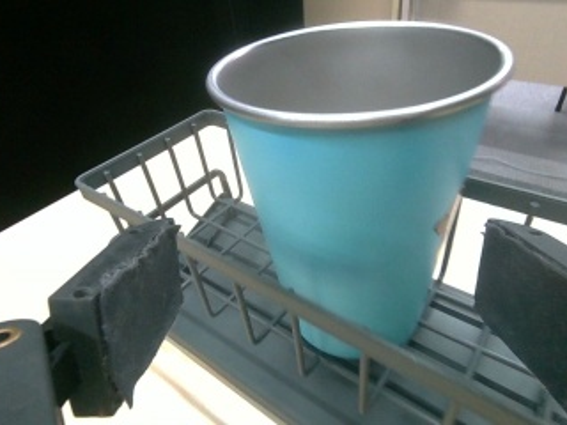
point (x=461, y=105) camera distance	9.0 centimeters.
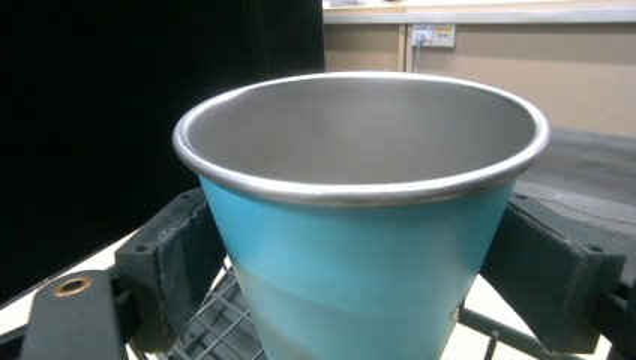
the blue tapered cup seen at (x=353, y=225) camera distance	4.8 centimeters.
